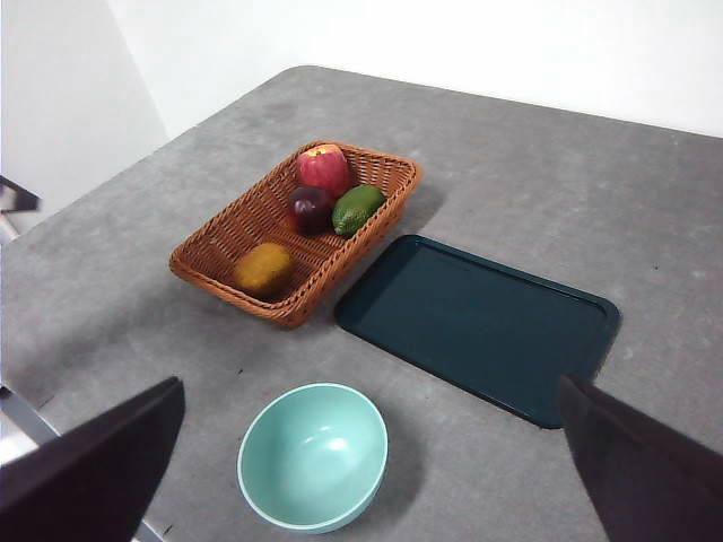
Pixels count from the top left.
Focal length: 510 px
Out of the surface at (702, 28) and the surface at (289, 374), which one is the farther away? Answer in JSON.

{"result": "surface at (702, 28)"}

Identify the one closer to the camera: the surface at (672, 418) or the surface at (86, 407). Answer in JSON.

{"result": "surface at (672, 418)"}

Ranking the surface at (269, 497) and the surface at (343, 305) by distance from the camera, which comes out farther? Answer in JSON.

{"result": "surface at (343, 305)"}

